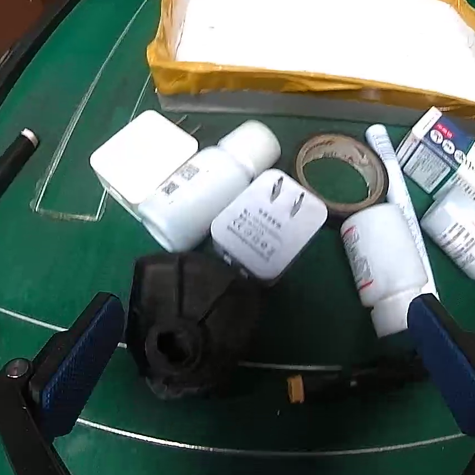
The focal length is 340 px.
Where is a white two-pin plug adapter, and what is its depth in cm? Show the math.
Position in the image: (268, 223)
Endpoints: (235, 198), (301, 252)
Span in pixels = √((301 − 235)² + (252 − 198)²) = 85 px
Physical span ≈ 3.9 cm
Distance = focal length × physical span ÷ span in pixels = 340 × 3.9 ÷ 85 = 15.6 cm
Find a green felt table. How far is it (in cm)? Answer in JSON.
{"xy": [10, 257], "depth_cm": 15.6}
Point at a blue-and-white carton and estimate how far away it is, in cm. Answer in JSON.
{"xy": [455, 159], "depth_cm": 17.6}
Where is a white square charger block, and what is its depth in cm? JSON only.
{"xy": [140, 159], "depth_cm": 16.4}
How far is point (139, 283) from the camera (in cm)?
13.4
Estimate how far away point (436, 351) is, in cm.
8.4
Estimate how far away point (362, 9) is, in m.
0.289
